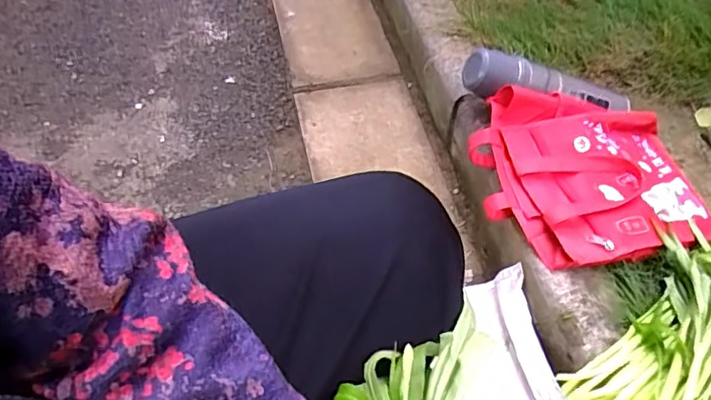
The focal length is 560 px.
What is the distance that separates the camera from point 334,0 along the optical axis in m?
1.35

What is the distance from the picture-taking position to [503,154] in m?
0.82

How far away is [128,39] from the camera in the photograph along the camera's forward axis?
1.31 m

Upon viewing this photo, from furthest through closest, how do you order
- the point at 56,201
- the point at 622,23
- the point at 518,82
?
the point at 622,23 → the point at 518,82 → the point at 56,201

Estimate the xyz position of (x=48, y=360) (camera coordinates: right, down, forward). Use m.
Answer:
(-0.125, 0.065, 0.220)

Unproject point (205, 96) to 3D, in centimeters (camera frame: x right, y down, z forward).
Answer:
(-31.4, -21.8, 115.3)

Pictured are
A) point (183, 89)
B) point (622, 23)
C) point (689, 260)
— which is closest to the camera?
point (689, 260)

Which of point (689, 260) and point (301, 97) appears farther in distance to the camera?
point (301, 97)

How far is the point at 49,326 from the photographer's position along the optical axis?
0.691 ft

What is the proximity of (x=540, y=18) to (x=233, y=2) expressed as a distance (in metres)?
0.72

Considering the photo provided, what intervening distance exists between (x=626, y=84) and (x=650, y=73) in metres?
0.04

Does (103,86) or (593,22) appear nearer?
(593,22)

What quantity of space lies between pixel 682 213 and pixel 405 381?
1.897ft

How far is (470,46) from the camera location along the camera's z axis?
0.99m

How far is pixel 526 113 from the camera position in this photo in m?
0.83

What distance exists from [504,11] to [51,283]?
1.11 meters

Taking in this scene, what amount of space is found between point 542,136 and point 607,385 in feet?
1.19

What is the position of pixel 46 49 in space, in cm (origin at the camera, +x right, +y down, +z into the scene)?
(-74.8, -36.3, 131.3)

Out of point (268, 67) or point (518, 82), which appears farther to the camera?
point (268, 67)

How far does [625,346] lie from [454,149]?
42.9 centimetres

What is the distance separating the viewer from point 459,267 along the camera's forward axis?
43.7 centimetres

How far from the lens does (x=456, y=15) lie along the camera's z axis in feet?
3.42

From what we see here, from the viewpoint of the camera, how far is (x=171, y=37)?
127.9 cm
